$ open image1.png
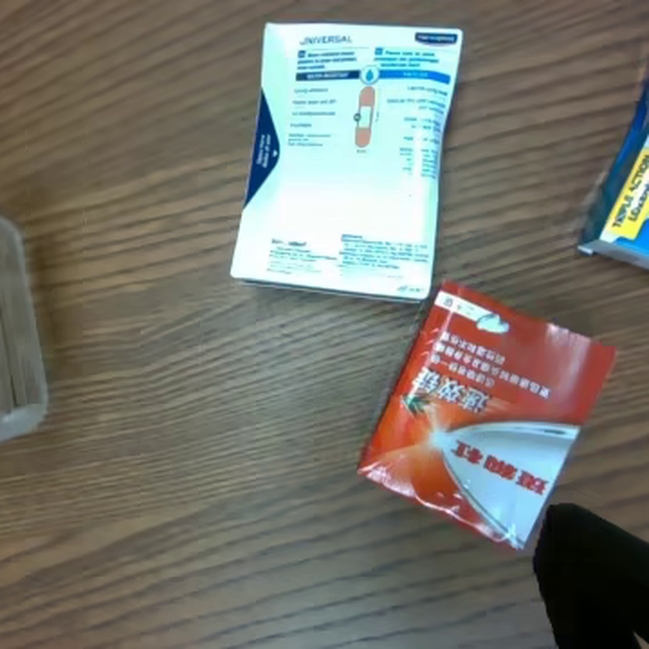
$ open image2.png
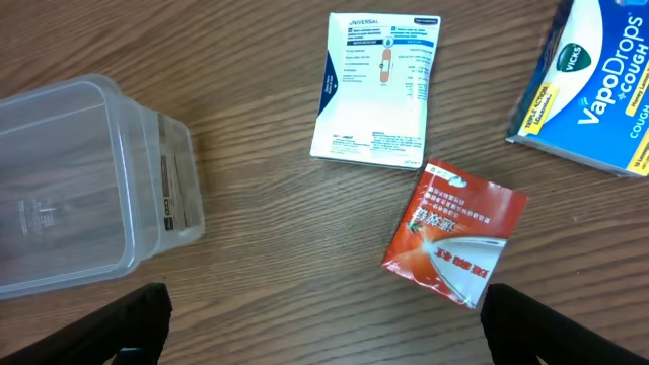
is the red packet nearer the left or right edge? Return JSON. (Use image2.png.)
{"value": "right"}

